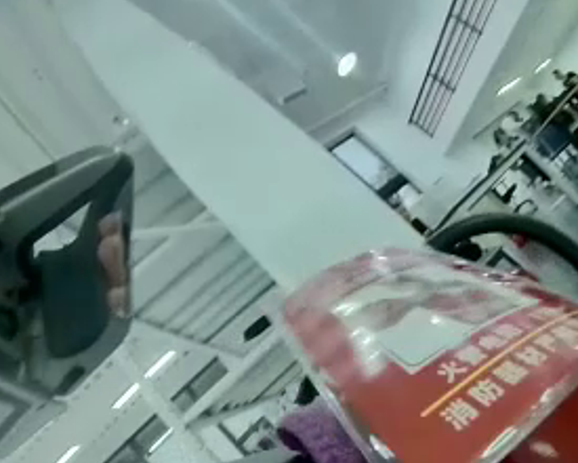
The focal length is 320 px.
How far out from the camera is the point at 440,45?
5127 millimetres

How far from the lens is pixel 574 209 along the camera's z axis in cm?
202.7

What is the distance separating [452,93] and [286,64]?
3.128 meters

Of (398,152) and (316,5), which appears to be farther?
(398,152)

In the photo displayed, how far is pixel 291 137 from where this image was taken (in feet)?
2.343

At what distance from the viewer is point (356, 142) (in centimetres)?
693.5

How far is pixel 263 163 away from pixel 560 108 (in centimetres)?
324.6

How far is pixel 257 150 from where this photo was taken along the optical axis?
713 mm

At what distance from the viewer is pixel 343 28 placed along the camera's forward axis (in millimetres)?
5622

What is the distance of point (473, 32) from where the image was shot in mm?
4452

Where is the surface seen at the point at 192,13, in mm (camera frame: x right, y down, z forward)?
(-1420, -3003, 4195)

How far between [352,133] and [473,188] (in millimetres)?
5390

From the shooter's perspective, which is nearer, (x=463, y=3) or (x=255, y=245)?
(x=255, y=245)

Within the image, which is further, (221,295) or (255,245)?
(221,295)

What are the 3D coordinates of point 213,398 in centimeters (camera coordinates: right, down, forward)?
(-22.5, 44.8, 81.4)

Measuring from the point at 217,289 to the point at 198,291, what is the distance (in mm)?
127

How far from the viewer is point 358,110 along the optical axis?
7.062 m

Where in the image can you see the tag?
(444,344)
